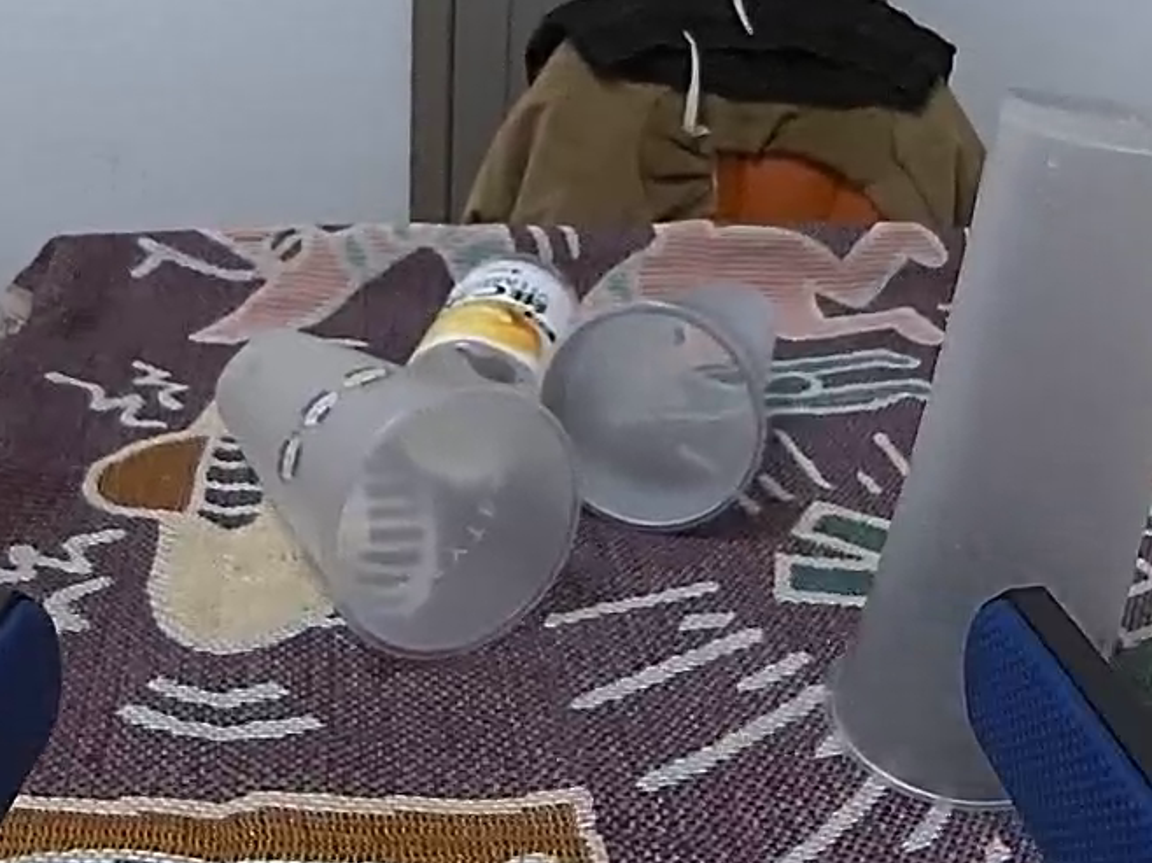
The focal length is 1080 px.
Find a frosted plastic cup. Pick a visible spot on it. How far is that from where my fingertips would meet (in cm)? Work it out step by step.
Where the fingertips would meet: pixel (504, 559), depth ≈ 13.1 cm
Frosted plastic cup: pixel (424, 496), depth ≈ 31.0 cm
Forward = object depth - fingertip depth = 31.0 - 13.1 = 17.9 cm
Right of the fingertips ≈ -2.4 cm
Down from the fingertips ≈ 2.9 cm
Straight-line distance = √(forward² + right² + down²) = √(17.9² + (-2.4)² + 2.9²) = 18.3 cm
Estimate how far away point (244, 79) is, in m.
1.79
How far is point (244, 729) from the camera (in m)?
0.28
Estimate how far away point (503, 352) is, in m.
0.41
